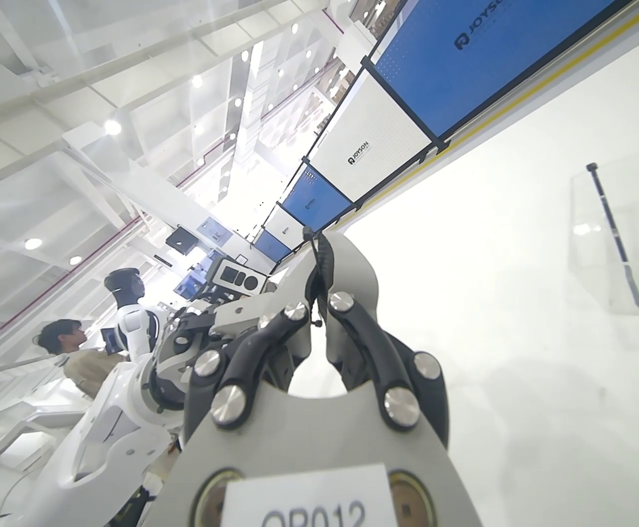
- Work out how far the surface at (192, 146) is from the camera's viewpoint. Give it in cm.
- 424.9 cm
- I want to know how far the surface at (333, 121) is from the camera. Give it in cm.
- 246.0 cm
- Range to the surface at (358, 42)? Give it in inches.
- 161.4 in
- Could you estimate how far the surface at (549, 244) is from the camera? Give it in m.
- 0.190 m
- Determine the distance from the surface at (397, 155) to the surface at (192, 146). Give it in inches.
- 155.1 in
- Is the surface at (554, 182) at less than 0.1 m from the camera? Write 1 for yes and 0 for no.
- 0
